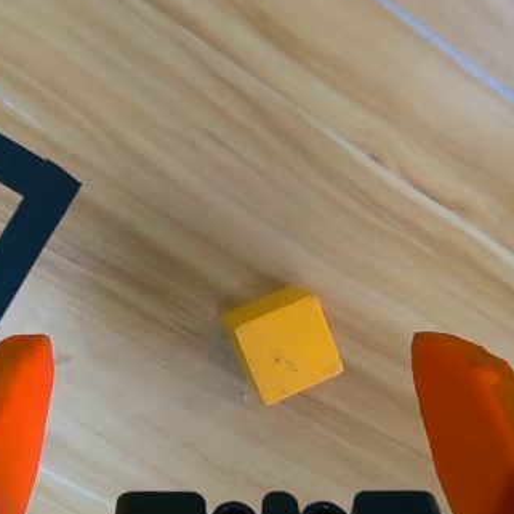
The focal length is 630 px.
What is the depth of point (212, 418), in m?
0.32
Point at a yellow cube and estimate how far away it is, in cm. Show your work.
Position in the image: (281, 335)
Edge pixels: (242, 361), (327, 325)
Size in pixels = sqrt((327 - 242)**2 + (361 - 325)**2) = 92 px
Physical size ~ 4.2 cm
Distance = focal length * physical size / size in pixels = 630 * 4.2 / 92 = 28.8 cm
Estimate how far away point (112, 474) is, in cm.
31.7
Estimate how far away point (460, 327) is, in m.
0.34
